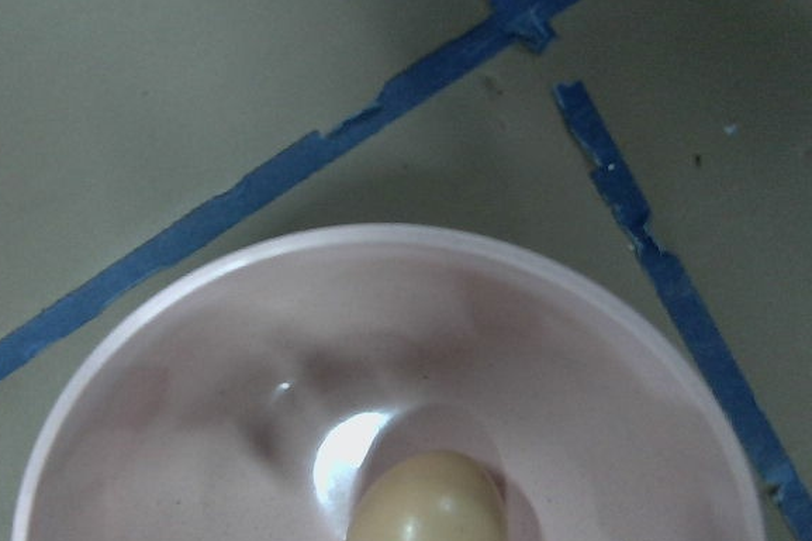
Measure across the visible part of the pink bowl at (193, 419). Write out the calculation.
Physical span: about 15.5 cm
Edge pixels: (34, 448), (740, 448)
Apparent span = 740 - 34 = 706 px
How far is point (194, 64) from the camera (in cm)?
17.7
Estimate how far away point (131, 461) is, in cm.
16.1
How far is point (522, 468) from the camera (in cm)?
18.6
